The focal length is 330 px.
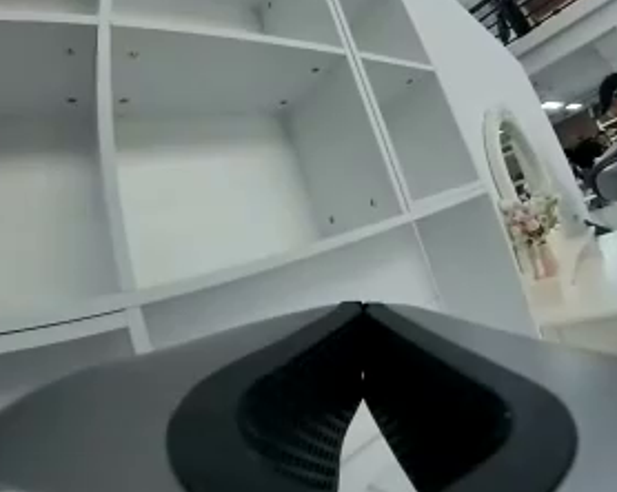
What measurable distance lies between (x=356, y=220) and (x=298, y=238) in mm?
134

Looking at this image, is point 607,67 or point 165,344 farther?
point 607,67

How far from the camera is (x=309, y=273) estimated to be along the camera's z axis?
69.9 cm

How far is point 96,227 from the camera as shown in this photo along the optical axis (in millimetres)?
491

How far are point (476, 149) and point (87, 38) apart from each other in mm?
1280

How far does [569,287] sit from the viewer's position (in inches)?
41.70

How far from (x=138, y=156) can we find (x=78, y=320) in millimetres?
356

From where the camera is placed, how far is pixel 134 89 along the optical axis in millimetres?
468

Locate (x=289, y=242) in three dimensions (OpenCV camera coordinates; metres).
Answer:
(-0.038, -0.006, 0.679)

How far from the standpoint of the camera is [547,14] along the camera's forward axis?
282.2 cm

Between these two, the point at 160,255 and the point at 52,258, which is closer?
the point at 52,258

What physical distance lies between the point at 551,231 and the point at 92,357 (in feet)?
4.686

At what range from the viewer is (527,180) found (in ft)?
4.950

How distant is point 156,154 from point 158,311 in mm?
267

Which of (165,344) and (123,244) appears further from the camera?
(165,344)

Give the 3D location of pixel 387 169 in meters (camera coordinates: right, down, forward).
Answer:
(0.128, -0.122, 0.525)

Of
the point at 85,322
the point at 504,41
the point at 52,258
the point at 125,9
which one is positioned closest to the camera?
the point at 85,322

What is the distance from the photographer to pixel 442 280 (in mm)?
861

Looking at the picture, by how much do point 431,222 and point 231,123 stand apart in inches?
21.54

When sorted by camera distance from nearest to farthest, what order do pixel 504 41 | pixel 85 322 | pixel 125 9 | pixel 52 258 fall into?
pixel 85 322 < pixel 52 258 < pixel 125 9 < pixel 504 41

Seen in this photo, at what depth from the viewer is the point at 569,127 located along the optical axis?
15.860 ft

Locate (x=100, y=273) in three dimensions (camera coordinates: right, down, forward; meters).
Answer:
(-0.309, 0.054, 0.488)

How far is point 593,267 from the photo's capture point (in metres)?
1.146
